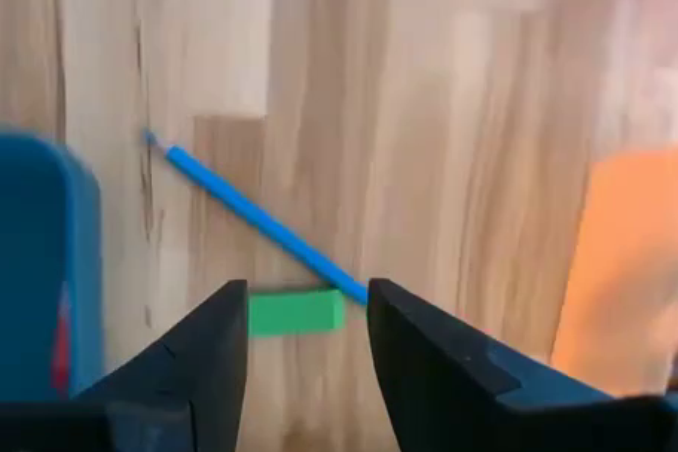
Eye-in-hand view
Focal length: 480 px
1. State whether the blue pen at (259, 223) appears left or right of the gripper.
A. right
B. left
B
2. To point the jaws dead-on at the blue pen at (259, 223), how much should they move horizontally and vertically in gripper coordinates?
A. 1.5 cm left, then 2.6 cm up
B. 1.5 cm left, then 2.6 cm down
B
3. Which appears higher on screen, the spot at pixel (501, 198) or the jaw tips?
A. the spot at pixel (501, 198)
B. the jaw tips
A
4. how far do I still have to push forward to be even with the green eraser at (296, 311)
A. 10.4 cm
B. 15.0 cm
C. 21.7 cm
A
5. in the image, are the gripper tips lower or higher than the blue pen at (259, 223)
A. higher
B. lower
B
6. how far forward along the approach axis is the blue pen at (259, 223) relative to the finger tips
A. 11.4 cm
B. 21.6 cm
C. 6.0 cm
A
